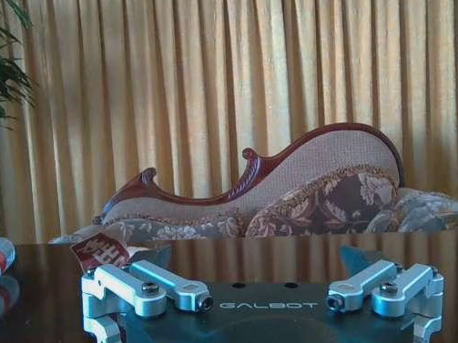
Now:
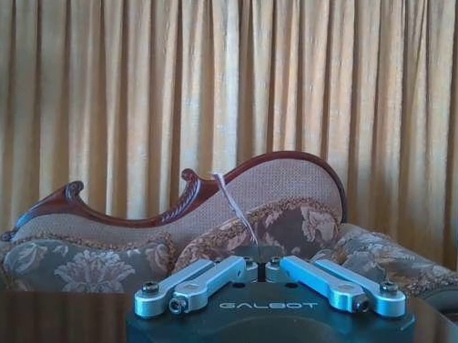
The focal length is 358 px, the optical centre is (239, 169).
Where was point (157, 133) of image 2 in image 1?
[214, 119]
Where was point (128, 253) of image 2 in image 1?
[203, 226]
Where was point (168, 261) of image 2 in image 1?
[239, 231]
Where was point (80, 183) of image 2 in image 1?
[153, 169]
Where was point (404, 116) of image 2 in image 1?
out of view
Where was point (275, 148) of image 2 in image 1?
[327, 122]
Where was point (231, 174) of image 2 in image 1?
[288, 150]
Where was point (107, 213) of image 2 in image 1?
[177, 195]
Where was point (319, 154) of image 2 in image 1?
[371, 123]
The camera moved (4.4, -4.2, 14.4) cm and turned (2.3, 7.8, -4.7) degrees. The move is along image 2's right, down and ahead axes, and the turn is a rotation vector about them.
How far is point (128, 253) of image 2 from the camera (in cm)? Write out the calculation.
Same point in image 1: (203, 226)
Lens distortion: small
With the camera's turn undone = (203, 226) rotated by (-2.3, -7.8, 4.7) degrees = (147, 237)
Disparity in x = 147 - 128 = 19 px
Pixels from centre = 147 - 239 = -92 px
Depth = (focal length * move right - pixels from centre * move ahead) / disparity = (358 * 4.4 - (-92) * 14.4) / 19 = (1575.2 - (-1324.8)) / 19 = 2900 / 19 = 152.6 cm
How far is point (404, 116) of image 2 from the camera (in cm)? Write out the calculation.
Same point in image 1: out of view, so can't triangulate
Depth by eye ≈ 241.9 cm
